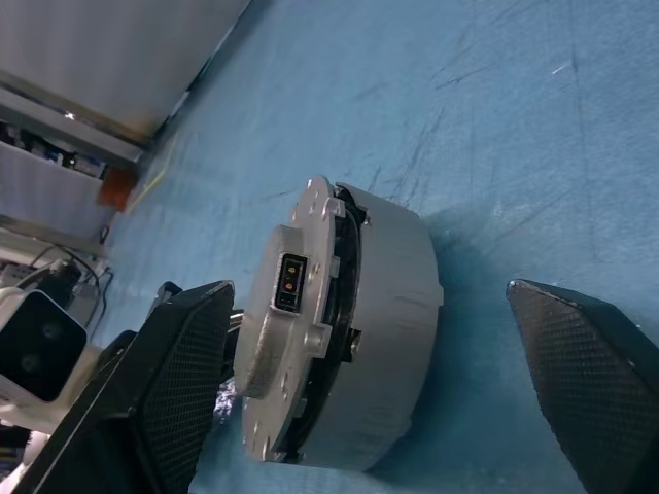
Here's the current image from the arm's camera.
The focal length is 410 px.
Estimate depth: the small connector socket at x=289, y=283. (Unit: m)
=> 0.113 m
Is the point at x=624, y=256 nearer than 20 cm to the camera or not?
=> Yes
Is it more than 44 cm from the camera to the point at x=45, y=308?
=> No
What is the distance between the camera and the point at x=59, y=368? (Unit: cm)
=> 21.3 cm
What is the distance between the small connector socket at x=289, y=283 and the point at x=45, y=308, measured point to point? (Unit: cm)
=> 17.0 cm
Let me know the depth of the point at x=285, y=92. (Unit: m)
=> 0.358 m
